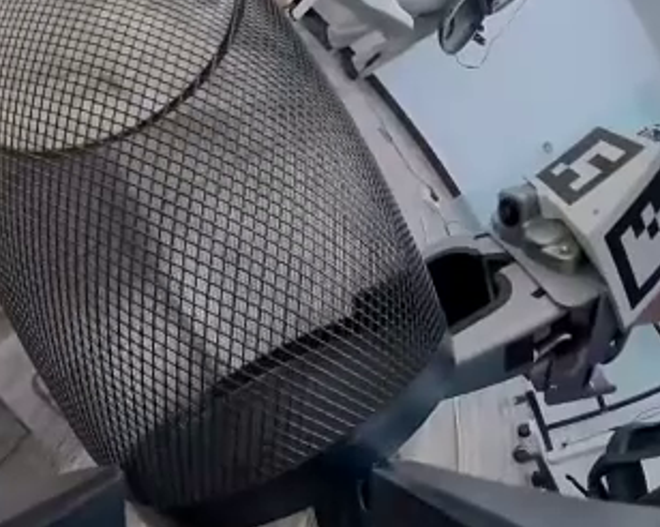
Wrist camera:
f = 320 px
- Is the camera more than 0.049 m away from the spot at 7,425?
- Yep.
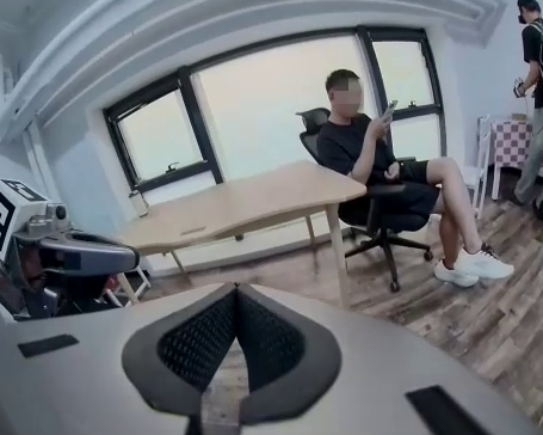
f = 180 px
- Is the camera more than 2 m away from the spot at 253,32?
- Nope.
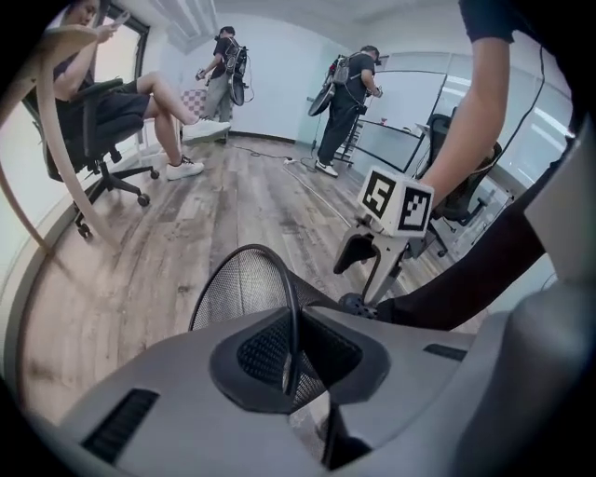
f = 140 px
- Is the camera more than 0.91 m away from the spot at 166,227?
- Nope.
